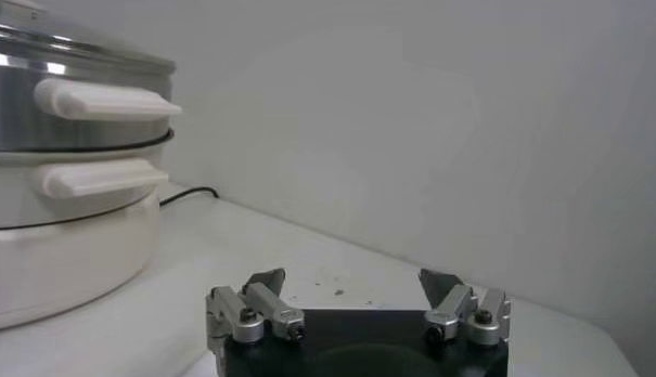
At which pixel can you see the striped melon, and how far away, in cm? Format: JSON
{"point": null, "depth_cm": null}

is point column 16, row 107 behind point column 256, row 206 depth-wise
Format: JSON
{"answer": false}

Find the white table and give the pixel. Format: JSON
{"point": [344, 262]}

